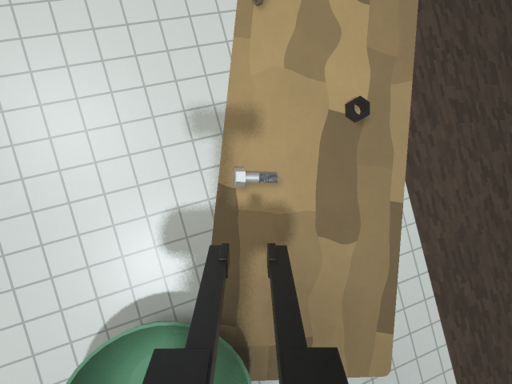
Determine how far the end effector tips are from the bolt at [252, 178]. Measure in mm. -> 146 mm, roughly.
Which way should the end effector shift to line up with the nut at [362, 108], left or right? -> Right for the nut at [362, 108].
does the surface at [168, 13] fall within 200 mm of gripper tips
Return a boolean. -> False
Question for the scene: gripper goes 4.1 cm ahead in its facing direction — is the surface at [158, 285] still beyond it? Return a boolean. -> True
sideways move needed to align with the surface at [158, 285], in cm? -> 9.6 cm left or so.
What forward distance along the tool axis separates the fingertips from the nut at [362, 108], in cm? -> 21.6 cm or so.
